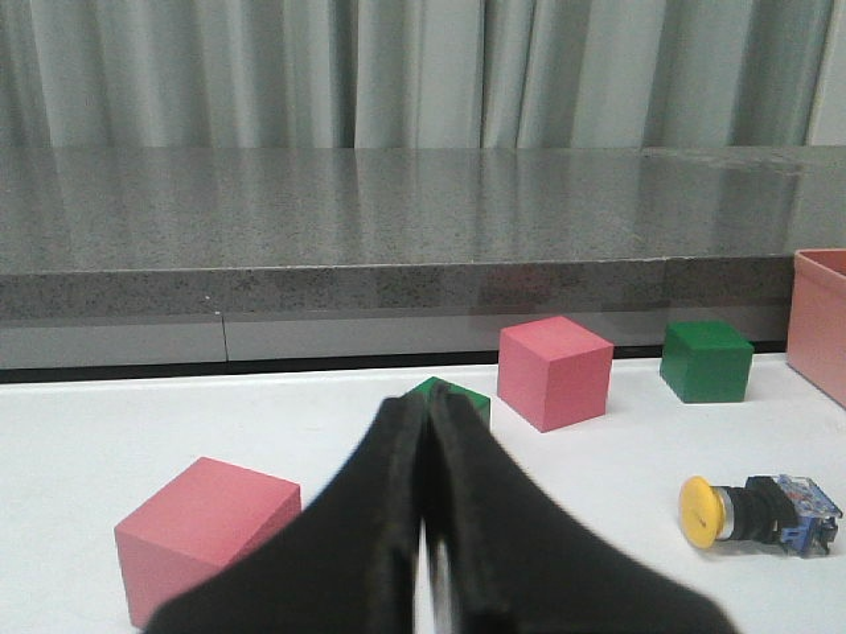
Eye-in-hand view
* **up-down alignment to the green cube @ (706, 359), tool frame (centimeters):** down: 15.0
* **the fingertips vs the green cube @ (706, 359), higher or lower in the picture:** lower
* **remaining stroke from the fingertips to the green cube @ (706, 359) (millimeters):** 344
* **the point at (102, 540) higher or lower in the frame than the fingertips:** lower
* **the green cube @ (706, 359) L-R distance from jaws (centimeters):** right: 21.8
